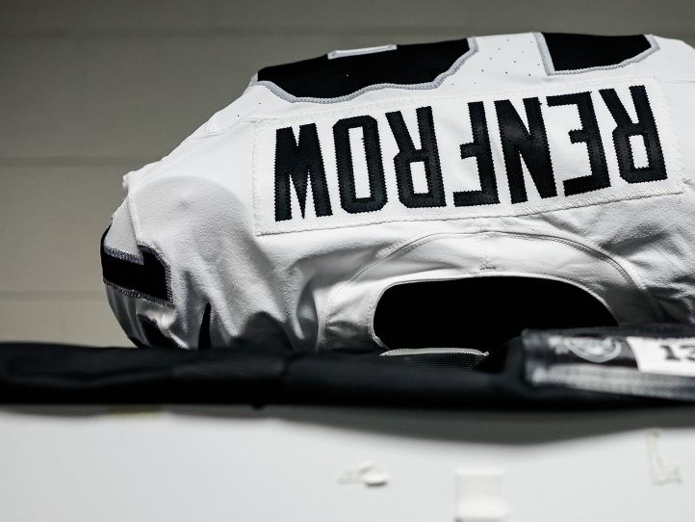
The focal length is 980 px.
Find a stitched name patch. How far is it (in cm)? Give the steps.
Position in the image: (464, 157)
Edges: (254, 179), (671, 135)
Apparent size = √((671 − 254)² + (179 − 135)²) = 419 px
Actual size ≈ 26.6 cm
Distance = focal length × actual size ÷ apparent size = 980 × 26.6 ÷ 419 = 62.2 cm
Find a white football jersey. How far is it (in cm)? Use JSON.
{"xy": [501, 194], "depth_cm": 62.0}
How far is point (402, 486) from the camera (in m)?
0.53
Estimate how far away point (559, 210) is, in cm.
61.7
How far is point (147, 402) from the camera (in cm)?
52.6
